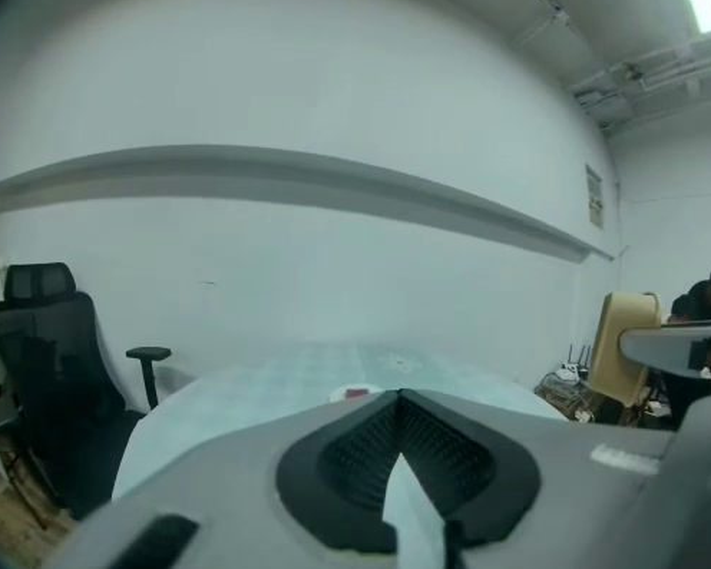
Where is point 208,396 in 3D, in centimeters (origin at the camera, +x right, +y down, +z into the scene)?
(-37.2, 27.1, 46.1)

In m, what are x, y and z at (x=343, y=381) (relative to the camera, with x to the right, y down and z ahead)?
(-0.041, 0.287, 0.608)

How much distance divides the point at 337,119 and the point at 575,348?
2624 millimetres

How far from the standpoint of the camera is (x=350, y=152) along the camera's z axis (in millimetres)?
743

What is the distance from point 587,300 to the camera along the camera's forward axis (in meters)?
1.38

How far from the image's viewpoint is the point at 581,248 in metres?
1.33

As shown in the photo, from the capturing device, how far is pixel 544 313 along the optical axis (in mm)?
1242

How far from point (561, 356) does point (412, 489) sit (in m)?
2.05

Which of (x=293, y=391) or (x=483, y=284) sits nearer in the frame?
(x=293, y=391)

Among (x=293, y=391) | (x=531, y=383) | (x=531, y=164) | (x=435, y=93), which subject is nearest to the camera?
(x=293, y=391)

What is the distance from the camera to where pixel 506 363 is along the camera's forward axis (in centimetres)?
118.2

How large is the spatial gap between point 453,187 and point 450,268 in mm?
408

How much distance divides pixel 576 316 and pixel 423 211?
185.6cm

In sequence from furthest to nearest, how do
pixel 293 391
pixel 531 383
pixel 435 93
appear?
1. pixel 531 383
2. pixel 435 93
3. pixel 293 391

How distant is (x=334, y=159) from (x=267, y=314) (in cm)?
66.1

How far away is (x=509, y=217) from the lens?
1.05 m

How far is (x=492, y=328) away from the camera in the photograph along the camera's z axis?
112.8 centimetres

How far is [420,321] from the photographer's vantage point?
3.336 ft

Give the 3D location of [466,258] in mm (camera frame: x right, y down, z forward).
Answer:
(590, -142, 1056)

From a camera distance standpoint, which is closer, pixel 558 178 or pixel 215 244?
pixel 215 244

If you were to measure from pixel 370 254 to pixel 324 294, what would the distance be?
0.868 feet

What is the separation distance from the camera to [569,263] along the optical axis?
1.30 meters

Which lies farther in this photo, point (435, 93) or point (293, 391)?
point (435, 93)
